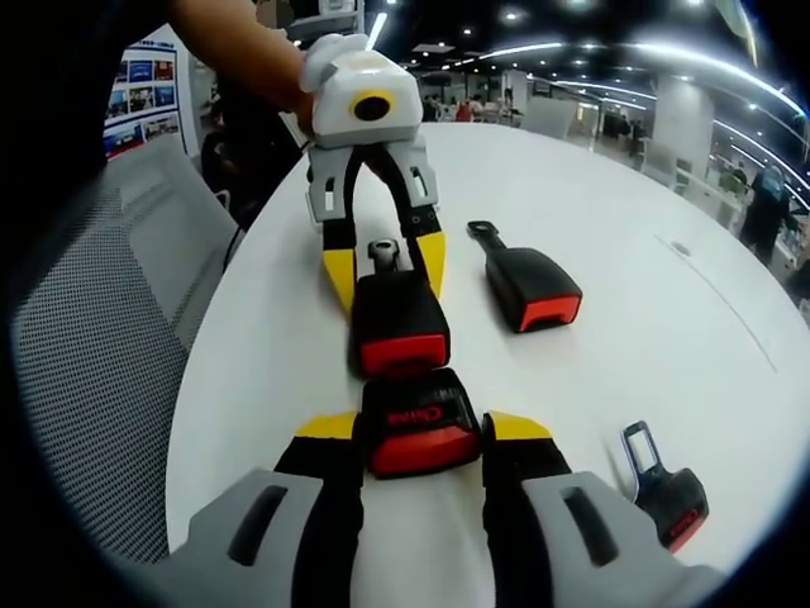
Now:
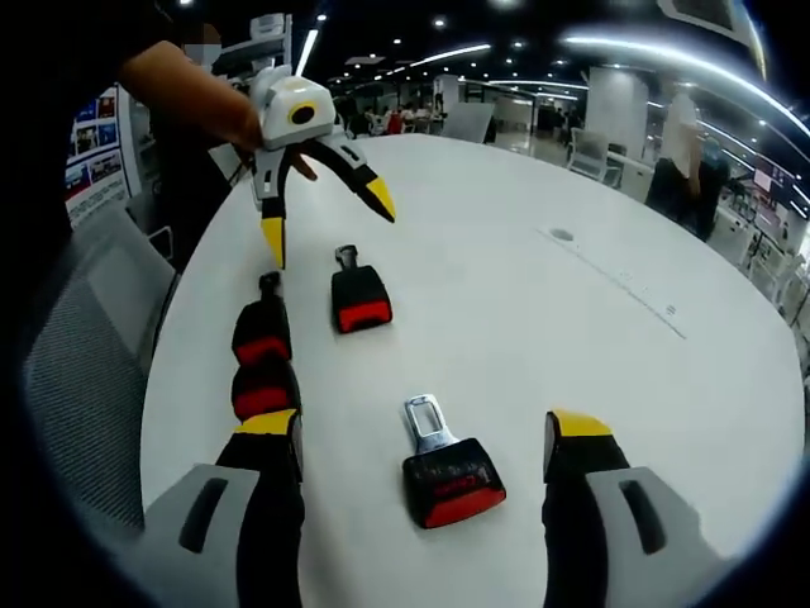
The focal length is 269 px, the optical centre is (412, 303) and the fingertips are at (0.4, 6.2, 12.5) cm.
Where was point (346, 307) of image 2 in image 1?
[532, 299]
